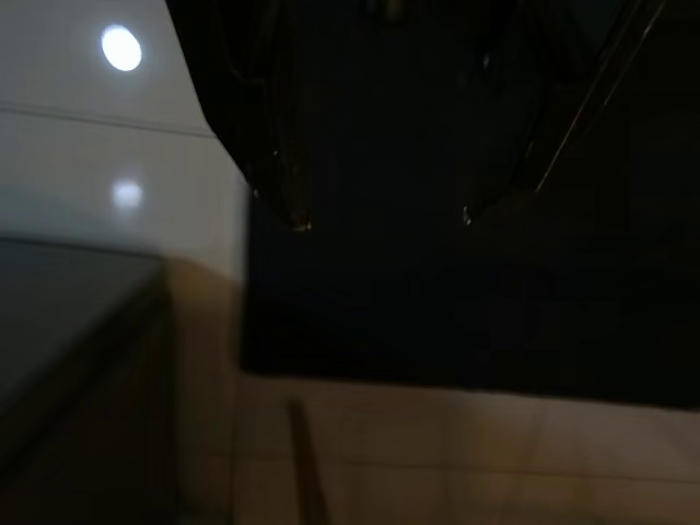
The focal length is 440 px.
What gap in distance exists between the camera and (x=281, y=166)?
83 millimetres

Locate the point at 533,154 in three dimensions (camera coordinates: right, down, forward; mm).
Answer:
(33, -21, 78)

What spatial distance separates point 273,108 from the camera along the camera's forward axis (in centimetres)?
7.2

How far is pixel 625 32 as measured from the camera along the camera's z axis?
61 millimetres

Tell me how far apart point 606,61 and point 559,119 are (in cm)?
1.1

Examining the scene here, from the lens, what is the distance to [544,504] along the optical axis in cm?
82.9

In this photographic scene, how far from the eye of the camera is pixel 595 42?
63mm

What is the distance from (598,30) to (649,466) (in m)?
1.008

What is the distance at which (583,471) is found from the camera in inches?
31.90

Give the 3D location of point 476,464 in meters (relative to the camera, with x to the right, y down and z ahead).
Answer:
(0.231, 0.357, 0.796)

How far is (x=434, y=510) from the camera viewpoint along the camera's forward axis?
0.819 meters

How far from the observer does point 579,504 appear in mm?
834

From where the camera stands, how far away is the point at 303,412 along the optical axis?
64.9 cm

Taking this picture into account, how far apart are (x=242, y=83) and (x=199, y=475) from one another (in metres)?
0.792

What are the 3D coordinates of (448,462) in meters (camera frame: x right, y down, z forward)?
(0.180, 0.350, 0.789)

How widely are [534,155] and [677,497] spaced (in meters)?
1.080

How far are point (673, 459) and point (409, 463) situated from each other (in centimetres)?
50.6
